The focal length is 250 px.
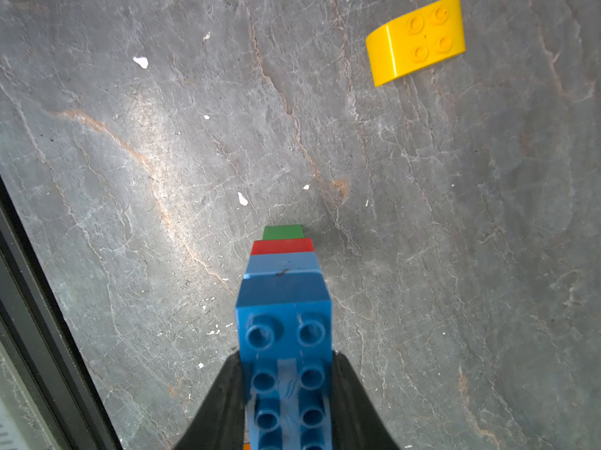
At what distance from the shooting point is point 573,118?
0.21m

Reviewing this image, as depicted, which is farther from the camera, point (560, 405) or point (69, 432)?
point (560, 405)

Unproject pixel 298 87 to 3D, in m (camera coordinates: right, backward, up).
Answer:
(-0.003, -0.189, 0.096)

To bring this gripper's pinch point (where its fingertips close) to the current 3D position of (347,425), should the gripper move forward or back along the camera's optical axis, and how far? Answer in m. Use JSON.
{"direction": "back", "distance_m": 0.027}

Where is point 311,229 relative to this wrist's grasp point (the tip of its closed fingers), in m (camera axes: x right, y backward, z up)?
(0.013, -0.124, 0.047)

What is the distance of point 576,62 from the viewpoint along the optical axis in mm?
199

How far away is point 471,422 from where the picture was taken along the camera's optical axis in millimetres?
293

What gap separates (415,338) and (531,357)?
0.411ft

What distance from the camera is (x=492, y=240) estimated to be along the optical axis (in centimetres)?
23.4

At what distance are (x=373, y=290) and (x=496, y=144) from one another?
0.490 ft

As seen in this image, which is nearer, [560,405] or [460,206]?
[460,206]

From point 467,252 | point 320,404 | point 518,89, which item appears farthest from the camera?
point 467,252

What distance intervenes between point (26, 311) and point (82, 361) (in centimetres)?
6.9

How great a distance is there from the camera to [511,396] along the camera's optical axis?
286 mm

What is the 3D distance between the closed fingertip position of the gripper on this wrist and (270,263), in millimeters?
39

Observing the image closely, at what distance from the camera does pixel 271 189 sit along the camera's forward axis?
0.21 meters

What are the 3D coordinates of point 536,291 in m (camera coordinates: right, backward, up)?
(0.221, -0.252, -0.059)

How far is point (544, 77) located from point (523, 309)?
190mm

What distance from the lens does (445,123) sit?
204 mm

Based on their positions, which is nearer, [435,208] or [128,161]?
[128,161]

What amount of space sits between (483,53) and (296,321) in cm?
22.8

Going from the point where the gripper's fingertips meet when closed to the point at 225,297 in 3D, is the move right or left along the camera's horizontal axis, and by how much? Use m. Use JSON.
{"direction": "left", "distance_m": 0.066}

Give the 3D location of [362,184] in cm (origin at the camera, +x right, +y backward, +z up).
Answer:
(5.0, -21.2, 3.1)

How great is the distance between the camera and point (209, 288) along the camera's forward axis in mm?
227

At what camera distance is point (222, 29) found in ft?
0.57

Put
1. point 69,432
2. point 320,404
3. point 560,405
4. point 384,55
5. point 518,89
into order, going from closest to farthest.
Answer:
point 320,404 → point 384,55 → point 518,89 → point 69,432 → point 560,405

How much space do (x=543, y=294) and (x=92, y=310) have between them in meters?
0.42
